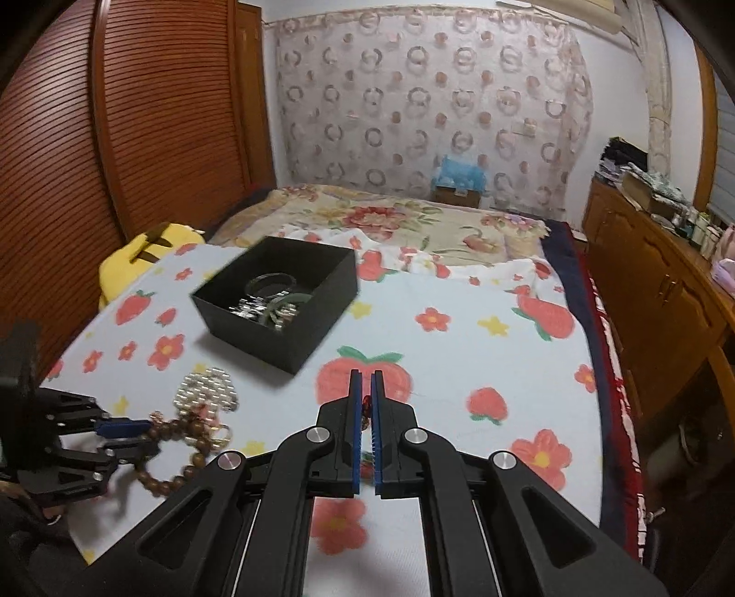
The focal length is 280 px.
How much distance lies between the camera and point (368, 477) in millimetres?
171

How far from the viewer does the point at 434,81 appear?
140.2cm

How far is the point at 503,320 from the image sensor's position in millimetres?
278

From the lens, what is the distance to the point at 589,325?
0.627 meters

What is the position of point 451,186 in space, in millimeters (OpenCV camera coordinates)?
(576, -837, 1737)

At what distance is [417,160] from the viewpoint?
182.3 centimetres

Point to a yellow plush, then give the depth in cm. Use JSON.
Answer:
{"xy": [146, 248], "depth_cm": 61.5}

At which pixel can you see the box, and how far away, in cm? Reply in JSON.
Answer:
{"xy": [281, 293], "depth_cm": 30.0}

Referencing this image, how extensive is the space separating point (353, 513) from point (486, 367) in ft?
0.542

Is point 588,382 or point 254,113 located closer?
point 588,382

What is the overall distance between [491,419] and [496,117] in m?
2.002

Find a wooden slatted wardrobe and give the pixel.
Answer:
(115,138)

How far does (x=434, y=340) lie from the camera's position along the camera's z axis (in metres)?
0.264

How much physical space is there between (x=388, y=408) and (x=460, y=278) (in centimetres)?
73.1

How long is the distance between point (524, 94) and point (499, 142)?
419 mm

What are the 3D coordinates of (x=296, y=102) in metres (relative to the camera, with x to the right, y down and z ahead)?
(-0.544, -1.619, 1.729)

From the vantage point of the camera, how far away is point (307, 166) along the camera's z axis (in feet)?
6.880

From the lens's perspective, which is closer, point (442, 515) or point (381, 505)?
point (442, 515)

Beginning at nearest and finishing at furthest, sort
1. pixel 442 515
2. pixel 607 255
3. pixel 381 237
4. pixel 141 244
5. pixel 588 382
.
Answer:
1. pixel 442 515
2. pixel 588 382
3. pixel 141 244
4. pixel 381 237
5. pixel 607 255

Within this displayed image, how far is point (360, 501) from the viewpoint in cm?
15.8
